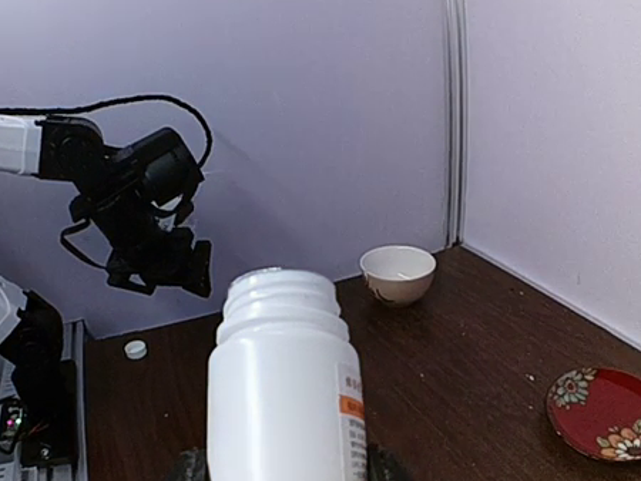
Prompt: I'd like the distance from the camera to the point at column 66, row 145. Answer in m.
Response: ~0.410 m

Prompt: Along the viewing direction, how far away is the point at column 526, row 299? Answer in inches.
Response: ~28.5 in

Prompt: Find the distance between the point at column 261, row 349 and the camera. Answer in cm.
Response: ~9.0 cm

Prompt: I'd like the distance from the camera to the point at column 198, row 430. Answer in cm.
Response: ~51.1 cm

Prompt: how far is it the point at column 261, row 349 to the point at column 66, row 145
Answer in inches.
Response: ~16.1 in

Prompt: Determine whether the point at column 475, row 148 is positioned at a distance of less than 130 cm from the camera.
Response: yes

